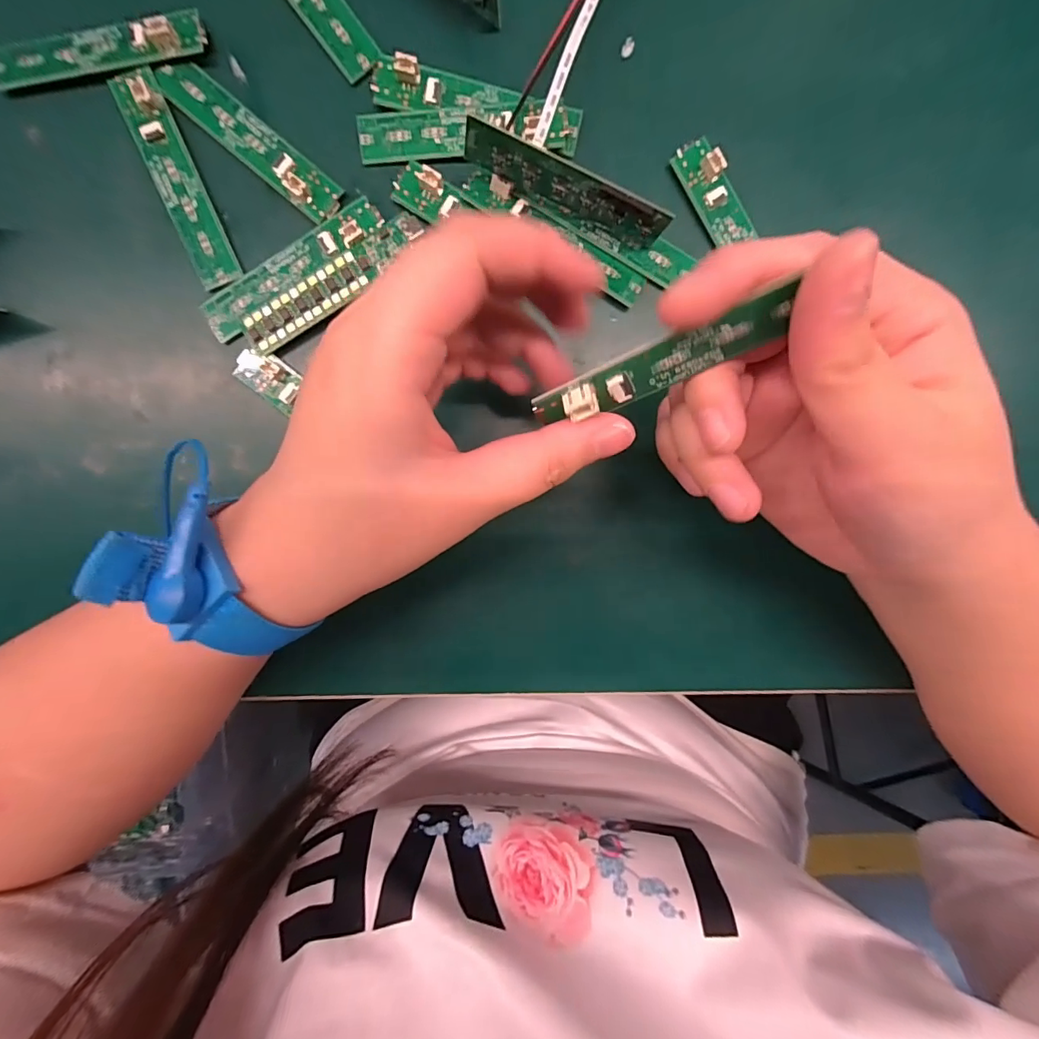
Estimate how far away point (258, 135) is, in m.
0.183
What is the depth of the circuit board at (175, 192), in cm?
18.8
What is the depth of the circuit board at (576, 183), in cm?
18.4
